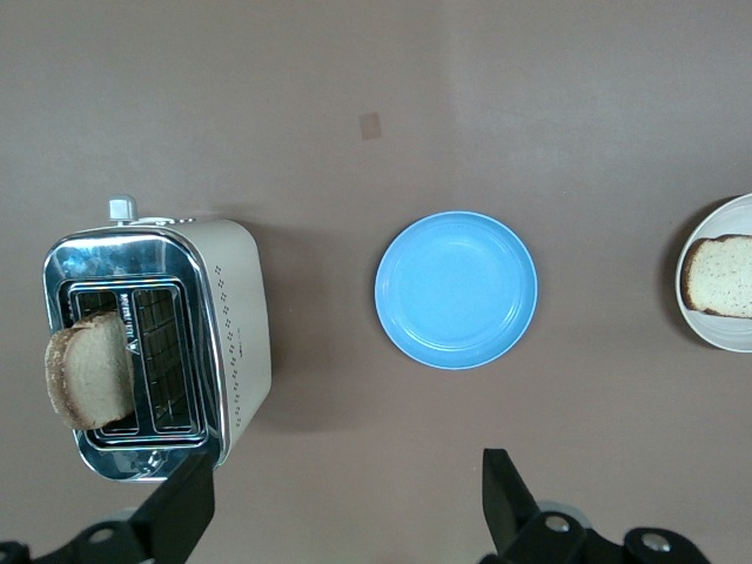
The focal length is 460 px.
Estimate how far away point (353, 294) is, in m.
0.587
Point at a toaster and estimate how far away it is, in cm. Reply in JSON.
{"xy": [181, 281], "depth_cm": 40.1}
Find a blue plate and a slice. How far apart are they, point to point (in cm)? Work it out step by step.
Blue plate: at (455, 276), depth ≈ 57.1 cm
Slice: at (87, 358), depth ≈ 39.3 cm
Difference across the image ≈ 35.7 cm
Depth difference = 57.1 - 39.3 = 17.8 cm
Straight-line distance = sqrt(difference across the image^2 + depth difference^2) = sqrt(35.7^2 + 17.8^2) = 39.9 cm
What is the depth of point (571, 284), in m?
0.578
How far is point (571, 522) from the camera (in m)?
0.102
